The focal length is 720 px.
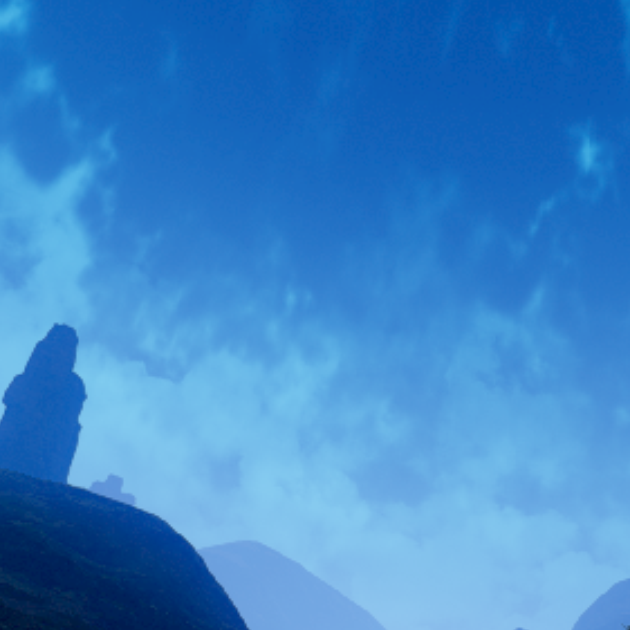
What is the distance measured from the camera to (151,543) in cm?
7217

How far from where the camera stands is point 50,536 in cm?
6153

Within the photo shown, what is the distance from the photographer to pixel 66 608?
47749 millimetres

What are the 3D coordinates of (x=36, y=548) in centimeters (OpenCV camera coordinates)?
(-2288, 1930, 5762)

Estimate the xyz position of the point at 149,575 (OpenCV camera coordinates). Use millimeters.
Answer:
(-15455, 24258, 64412)

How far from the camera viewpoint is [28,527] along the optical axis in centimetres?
6036

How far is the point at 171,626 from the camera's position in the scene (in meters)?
56.5

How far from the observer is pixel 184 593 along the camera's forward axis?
2577 inches

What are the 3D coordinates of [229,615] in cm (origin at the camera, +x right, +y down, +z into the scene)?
(-879, 3084, 7022)

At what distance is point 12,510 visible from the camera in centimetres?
6419

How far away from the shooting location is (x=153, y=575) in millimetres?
64943

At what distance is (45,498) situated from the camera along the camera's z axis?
248ft
